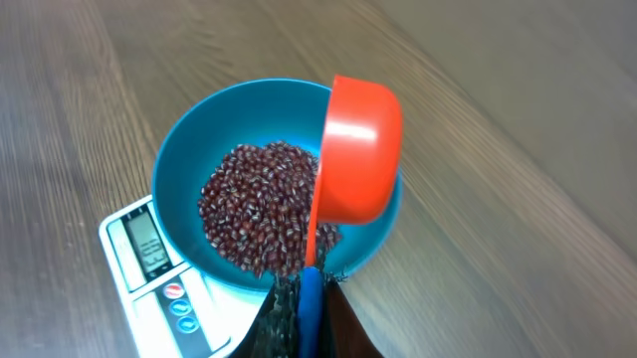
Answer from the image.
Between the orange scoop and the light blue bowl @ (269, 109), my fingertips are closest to the orange scoop.
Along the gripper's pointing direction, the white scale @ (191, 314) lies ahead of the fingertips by 10.9 cm.
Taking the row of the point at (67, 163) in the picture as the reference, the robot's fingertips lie below it.
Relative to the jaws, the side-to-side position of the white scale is 9.7 cm to the left.
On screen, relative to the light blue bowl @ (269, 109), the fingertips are lower.
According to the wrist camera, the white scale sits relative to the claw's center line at 12.8 cm down.
